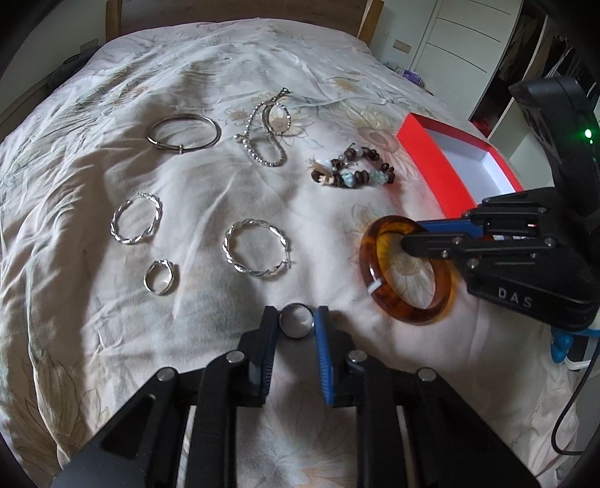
From the camera, how far is the spot at <466, 351>? A rough figure will do.
5 inches.

Could you estimate how far the spot at <130, 295> is from the camera? A rough figure will do.
4 inches.

Can you measure the spot at <278, 62> to the spot at <471, 133>? A rough figure will do.
20 inches.

Depth to the spot at <450, 105>, please. A rough figure will do.
44 inches.

Order the spot at <278, 62> and the spot at <464, 351> by distance to the camera: which is closest?
The spot at <464, 351>.

What's the camera depth reading for the spot at <471, 133>? A rough figure will do.
16 inches.

Q: distance between the spot at <488, 280> and the spot at <464, 351>? A rough figure will do.
3 inches.

What distance is there between the spot at <450, 105> and the spot at <466, 351>? A rough figure will do.
71 inches.

